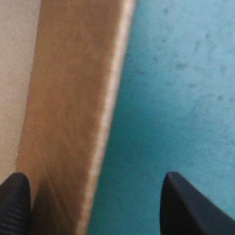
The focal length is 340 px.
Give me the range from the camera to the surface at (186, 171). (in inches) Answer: 7.4in.
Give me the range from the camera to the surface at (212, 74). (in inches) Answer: 7.1in.
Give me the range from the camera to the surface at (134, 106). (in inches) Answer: 7.3in.
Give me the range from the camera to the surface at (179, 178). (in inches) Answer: 4.6in.
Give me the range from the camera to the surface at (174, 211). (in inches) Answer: 4.2in.
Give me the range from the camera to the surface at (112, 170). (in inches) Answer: 7.5in.
